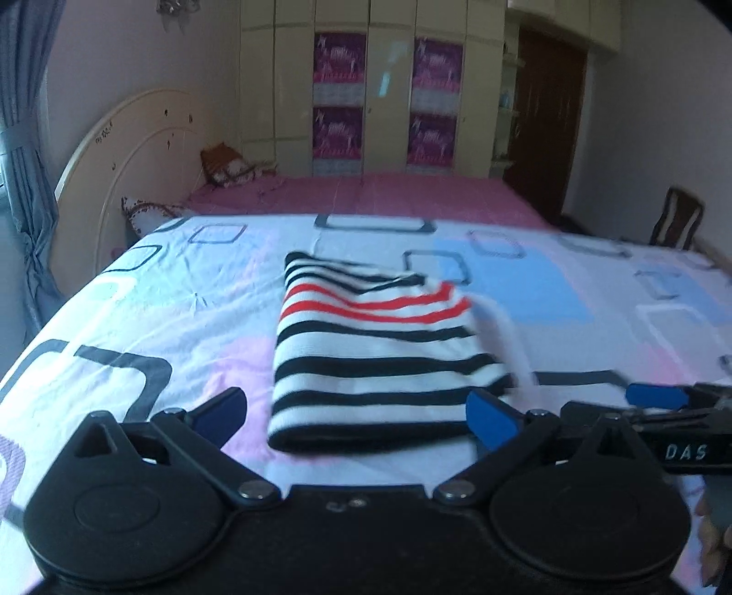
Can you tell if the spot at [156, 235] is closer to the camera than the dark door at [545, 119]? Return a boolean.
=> True
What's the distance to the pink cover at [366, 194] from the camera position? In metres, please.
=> 1.7 meters or so.
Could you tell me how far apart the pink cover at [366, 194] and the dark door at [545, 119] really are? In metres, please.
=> Best guess: 2.5 meters.
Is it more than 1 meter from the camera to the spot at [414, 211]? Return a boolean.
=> True
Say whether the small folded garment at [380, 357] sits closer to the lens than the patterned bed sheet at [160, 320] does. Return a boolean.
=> True
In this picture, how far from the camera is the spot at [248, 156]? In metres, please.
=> The depth is 2.4 meters.
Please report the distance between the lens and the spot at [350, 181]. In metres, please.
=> Approximately 2.0 meters.
